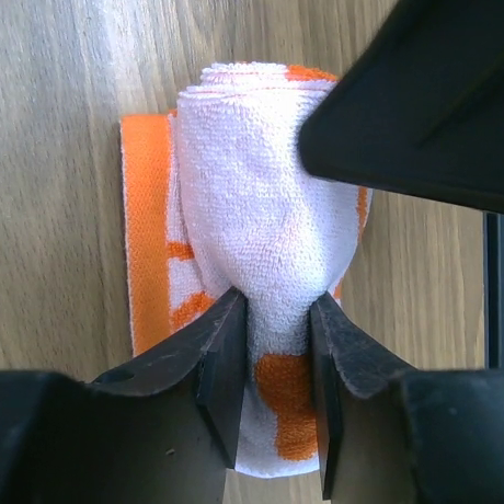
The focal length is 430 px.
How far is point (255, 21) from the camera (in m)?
0.164
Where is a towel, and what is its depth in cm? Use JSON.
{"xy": [224, 207], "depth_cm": 11.9}
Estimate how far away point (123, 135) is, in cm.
13.2
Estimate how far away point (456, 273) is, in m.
0.262
